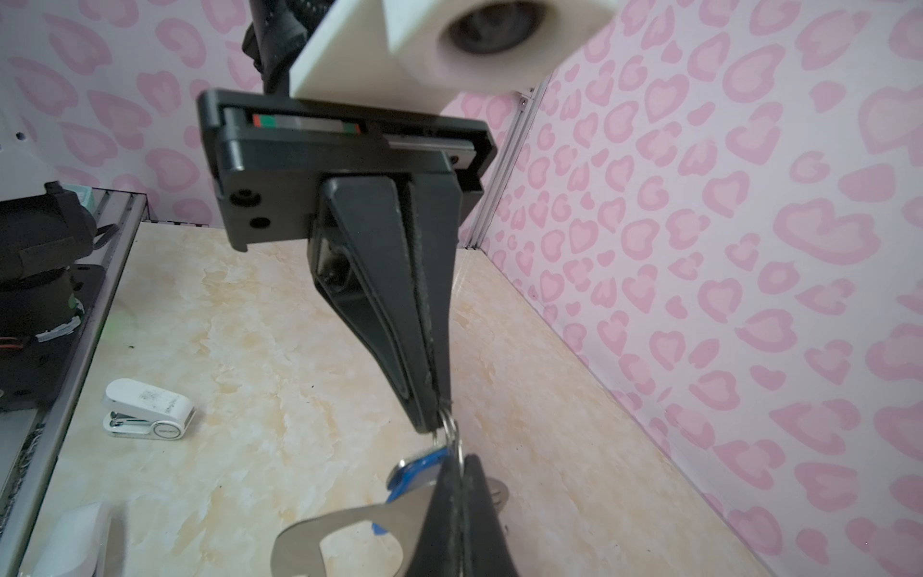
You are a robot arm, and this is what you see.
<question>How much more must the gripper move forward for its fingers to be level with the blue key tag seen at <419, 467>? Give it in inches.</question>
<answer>About 0.4 inches</answer>
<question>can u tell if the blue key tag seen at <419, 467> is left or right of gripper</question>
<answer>Left</answer>
